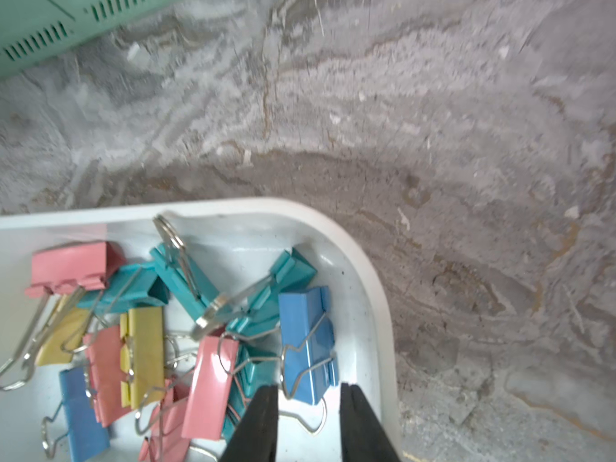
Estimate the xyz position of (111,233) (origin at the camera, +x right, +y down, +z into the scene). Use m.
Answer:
(-0.108, 0.001, 0.168)

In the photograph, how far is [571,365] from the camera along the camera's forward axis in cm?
14.7

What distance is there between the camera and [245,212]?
4.74 inches

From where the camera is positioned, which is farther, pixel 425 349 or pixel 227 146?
pixel 227 146

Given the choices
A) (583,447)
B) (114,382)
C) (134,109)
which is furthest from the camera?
(134,109)

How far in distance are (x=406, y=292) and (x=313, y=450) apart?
3.82 inches

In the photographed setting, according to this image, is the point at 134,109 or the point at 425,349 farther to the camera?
the point at 134,109

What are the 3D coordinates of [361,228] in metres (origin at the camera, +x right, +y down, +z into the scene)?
(0.030, -0.001, 0.173)

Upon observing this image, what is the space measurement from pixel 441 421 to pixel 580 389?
0.067 meters

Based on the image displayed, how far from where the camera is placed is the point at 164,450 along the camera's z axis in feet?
0.572

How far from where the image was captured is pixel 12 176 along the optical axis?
237 mm

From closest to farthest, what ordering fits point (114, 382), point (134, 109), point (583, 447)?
point (583, 447)
point (114, 382)
point (134, 109)

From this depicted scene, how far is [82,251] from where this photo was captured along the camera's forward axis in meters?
0.187

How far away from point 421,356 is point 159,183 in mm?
190

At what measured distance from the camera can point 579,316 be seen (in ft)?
0.483

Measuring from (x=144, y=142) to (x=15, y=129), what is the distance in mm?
120

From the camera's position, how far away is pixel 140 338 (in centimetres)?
18.0

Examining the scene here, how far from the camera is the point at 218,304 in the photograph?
162mm

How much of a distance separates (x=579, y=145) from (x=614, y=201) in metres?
0.030

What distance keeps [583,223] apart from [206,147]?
214mm

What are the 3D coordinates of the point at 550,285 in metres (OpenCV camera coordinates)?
(0.121, 0.025, 0.151)

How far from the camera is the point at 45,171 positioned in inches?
9.02
